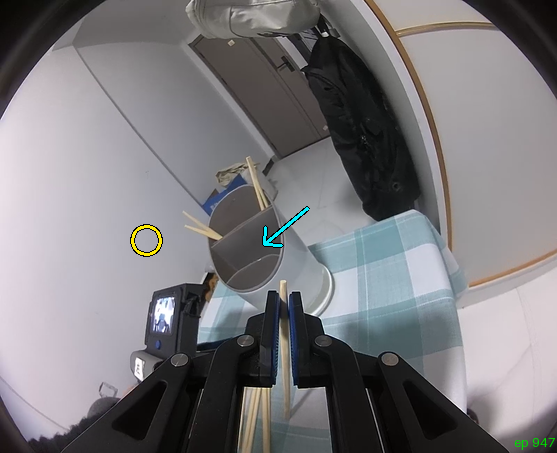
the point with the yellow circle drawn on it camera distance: 1.052 meters
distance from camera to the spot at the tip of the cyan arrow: 0.271 meters
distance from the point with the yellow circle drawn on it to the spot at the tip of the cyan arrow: 1.099 meters
